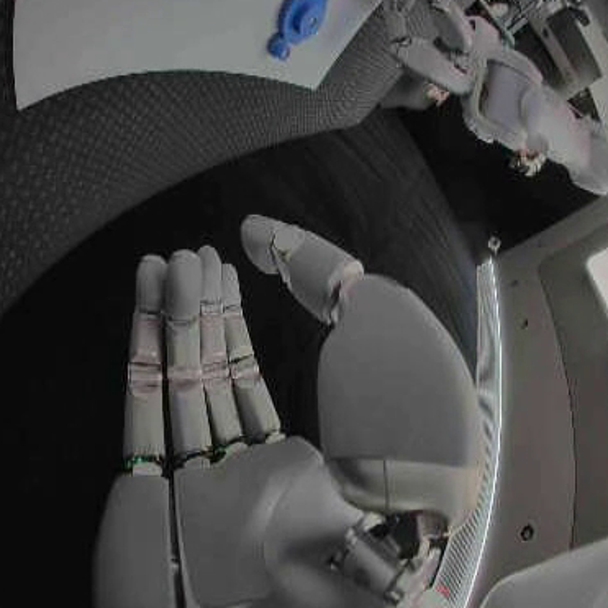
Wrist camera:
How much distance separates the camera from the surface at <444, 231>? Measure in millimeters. approx. 1968mm
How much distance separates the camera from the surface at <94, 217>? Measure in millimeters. approx. 159mm
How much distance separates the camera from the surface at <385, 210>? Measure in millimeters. approx. 1354mm
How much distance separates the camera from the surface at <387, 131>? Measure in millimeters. approx. 1703mm
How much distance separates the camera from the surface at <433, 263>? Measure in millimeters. approx. 1651mm
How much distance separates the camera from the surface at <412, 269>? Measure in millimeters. approx. 1412mm
